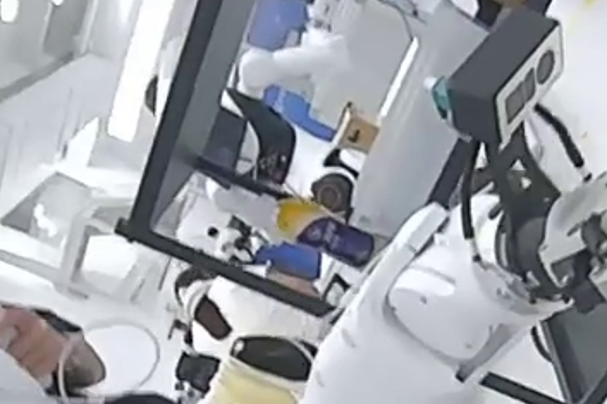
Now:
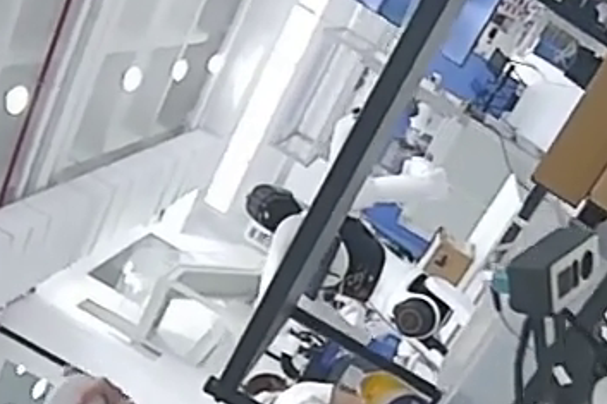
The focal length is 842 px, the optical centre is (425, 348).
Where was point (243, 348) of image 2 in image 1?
[150, 182]
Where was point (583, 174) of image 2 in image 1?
out of view
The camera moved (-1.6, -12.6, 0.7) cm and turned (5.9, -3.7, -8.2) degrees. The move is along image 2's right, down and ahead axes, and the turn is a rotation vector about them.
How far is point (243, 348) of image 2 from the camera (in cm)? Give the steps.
Same point in image 1: (150, 182)
Lens distortion: small
Corrected for the turn = (150, 182) rotated by (-5.9, 3.7, 8.2) degrees = (232, 240)
Disparity in y = 240 - 348 = -108 px
Pixels from centre = 240 - 348 = -108 px
Depth = (focal length * move down - pixels from centre * move ahead) / disparity = (842 * (-12.6) - (-108) * 0.7) / (-108) = (-10609.2 - (-75.6)) / (-108) = -10533.6 / (-108) = 97.5 cm
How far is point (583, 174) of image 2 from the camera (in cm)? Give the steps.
Same point in image 1: out of view, so can't triangulate
Depth ≈ 87.5 cm
